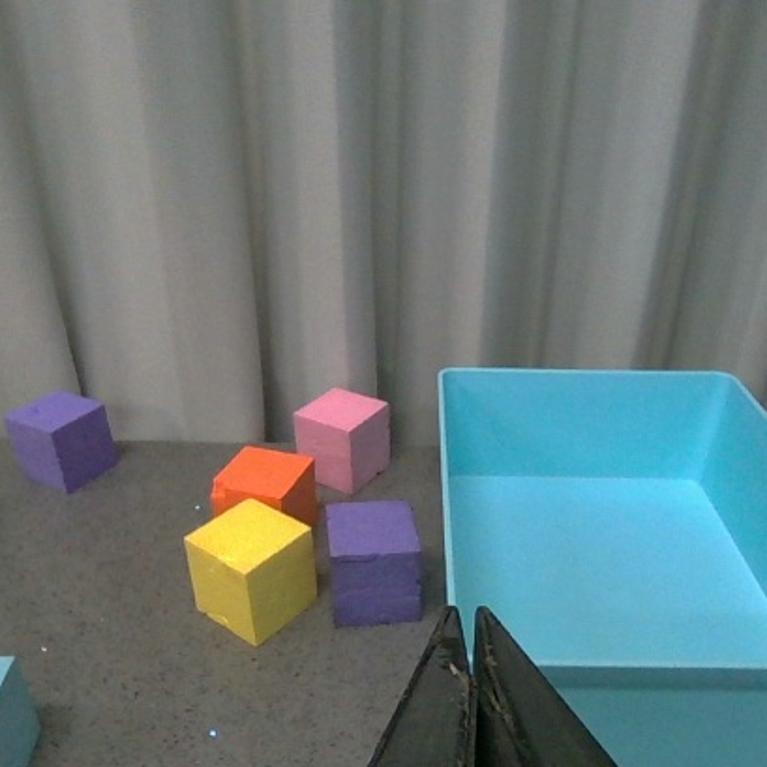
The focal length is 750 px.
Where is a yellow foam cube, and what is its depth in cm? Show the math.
Pixel: (254, 571)
Endpoints: (218, 518), (291, 619)
Span in pixels = sqrt((291 - 218)^2 + (619 - 518)^2) = 125 px
Actual span ≈ 8.3 cm
Distance from the camera = focal length * actual span / span in pixels = 750 * 8.3 / 125 = 49.8 cm
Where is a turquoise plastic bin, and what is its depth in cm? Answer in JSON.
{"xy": [719, 619], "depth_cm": 49.9}
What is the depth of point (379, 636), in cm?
49.0
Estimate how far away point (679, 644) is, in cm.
48.0
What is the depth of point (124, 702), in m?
0.443
